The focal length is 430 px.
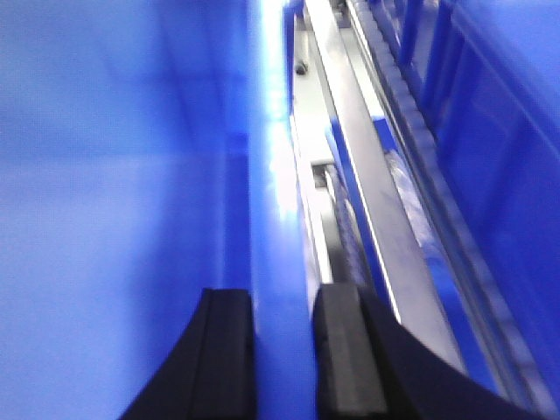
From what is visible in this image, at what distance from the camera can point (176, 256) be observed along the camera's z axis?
302 millimetres

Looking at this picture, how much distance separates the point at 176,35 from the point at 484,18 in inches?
9.12

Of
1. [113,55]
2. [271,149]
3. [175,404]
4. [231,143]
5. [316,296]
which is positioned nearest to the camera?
[175,404]

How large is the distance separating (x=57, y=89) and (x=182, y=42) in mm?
96

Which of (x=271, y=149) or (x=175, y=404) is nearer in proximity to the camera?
(x=175, y=404)

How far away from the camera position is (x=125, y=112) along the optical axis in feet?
1.024

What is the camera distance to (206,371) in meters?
0.079

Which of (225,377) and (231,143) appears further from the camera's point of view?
(231,143)

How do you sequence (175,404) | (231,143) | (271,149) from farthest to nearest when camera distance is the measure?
(231,143) → (271,149) → (175,404)

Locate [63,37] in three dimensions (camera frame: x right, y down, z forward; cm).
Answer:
(-12.6, -9.4, 25.4)

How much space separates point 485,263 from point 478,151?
10.1 cm

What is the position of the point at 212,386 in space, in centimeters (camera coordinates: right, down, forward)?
(-1.2, 3.3, 7.5)

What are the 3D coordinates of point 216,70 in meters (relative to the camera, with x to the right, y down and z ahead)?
(-0.041, -0.084, 0.284)

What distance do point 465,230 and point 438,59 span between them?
0.173m

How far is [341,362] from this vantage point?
8.6cm

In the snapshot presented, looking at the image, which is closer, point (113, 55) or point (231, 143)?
point (113, 55)

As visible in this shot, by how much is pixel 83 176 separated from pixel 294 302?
263 millimetres

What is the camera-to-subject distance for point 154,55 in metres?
0.271

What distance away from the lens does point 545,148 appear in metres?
0.265

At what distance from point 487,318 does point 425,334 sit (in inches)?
3.35

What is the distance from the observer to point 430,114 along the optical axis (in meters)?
0.496

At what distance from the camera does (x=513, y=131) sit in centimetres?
30.0

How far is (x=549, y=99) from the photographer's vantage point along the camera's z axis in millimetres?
250
